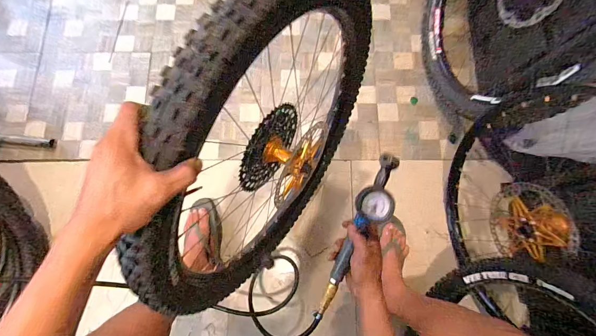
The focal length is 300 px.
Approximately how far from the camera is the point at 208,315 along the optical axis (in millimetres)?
909

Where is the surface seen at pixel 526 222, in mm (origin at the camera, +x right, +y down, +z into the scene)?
(484, 115, 633)

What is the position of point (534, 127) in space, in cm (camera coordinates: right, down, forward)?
(57.0, -9.7, 72.2)

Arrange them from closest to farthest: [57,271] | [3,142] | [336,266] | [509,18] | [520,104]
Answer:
[57,271]
[336,266]
[520,104]
[509,18]
[3,142]

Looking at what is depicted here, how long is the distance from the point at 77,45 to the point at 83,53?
39 millimetres

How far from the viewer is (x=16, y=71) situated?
3.650ft

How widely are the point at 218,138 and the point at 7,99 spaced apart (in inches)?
30.53

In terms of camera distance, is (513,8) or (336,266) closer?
(336,266)

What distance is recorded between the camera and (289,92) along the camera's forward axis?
1.087 meters

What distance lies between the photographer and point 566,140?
64.0 centimetres

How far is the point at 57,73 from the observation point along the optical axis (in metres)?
1.089

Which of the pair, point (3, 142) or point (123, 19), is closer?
point (3, 142)

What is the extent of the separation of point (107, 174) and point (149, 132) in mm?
54

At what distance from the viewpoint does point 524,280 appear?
22.67 inches

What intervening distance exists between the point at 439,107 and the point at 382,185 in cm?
63.9

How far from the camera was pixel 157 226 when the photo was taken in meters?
0.347

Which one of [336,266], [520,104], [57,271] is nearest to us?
[57,271]

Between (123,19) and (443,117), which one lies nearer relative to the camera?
(443,117)

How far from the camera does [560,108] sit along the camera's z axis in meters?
0.649

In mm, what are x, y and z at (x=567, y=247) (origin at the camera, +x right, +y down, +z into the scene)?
(510, 151, 565)

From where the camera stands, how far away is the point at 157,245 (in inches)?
14.22

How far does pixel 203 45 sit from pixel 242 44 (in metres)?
0.039

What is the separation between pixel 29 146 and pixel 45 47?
0.381 m
